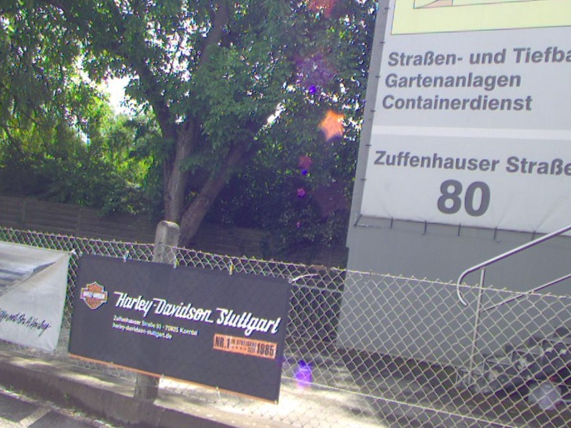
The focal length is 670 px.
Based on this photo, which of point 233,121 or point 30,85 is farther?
point 30,85

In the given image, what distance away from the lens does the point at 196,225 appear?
16.4 metres

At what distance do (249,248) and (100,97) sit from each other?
360 inches

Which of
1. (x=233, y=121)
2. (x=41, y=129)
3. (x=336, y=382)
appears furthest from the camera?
(x=41, y=129)

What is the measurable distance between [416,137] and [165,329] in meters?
5.89

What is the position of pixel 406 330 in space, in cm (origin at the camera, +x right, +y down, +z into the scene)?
(170, 159, 927)

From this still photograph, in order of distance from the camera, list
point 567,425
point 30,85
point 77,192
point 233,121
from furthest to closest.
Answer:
1. point 30,85
2. point 77,192
3. point 233,121
4. point 567,425

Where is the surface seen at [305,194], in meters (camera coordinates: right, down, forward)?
(0.51, -0.48, 17.67)

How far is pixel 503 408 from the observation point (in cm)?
664

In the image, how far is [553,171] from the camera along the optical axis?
8.61m

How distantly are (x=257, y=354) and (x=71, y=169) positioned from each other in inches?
638

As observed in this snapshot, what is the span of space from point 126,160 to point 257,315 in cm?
1600

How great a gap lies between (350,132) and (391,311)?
5.76 meters

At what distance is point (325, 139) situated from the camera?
48.6 feet

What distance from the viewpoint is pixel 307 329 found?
13.8 ft

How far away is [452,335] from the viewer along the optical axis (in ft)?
29.4

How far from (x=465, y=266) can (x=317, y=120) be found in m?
5.43

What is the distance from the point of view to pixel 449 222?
30.1 ft

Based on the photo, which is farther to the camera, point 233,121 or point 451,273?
point 233,121

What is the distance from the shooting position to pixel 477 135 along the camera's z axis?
915 cm

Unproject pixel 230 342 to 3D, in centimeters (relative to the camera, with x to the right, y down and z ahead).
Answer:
(-37, 84, 448)

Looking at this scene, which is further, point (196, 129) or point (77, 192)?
point (77, 192)

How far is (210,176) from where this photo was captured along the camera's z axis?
1643cm
